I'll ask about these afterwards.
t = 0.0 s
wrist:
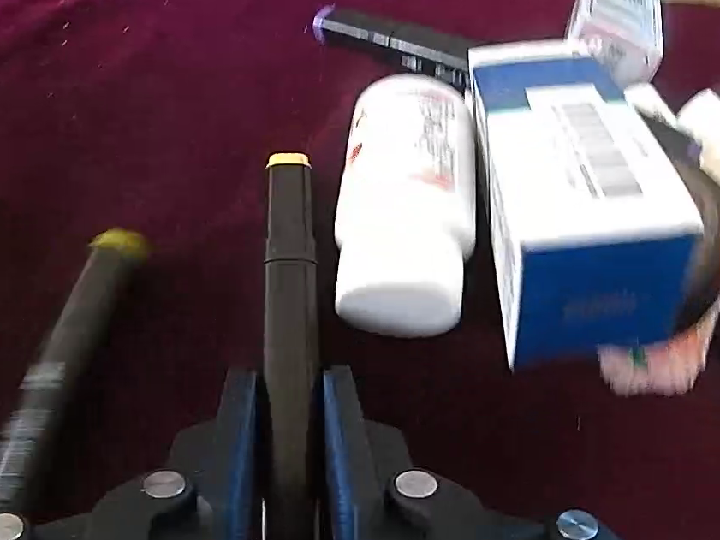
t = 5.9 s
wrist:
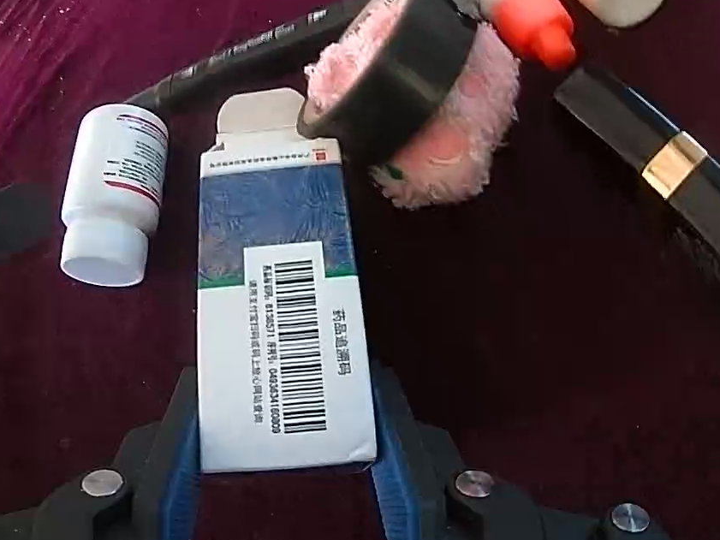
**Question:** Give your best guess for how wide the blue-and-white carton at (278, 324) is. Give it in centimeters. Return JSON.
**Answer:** {"answer_cm": 3.4}

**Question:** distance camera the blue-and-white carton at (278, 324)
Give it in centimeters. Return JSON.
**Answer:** {"answer_cm": 10.5}

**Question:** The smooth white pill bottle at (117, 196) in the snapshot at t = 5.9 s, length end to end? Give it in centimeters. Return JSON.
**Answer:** {"answer_cm": 6.7}

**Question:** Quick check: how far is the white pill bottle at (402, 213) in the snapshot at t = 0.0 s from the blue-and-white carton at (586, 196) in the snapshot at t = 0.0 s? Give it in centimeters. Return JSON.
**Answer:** {"answer_cm": 4.5}

